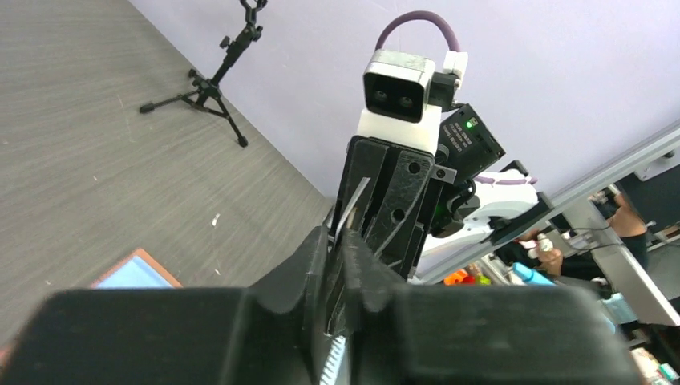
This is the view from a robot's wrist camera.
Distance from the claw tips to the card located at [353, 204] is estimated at 8 centimeters.
